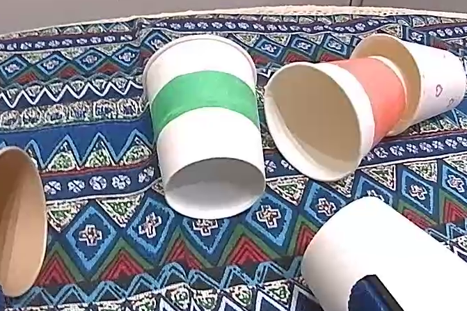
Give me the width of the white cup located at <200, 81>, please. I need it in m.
0.056 m or so.
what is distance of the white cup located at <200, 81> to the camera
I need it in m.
Close to 0.232 m.
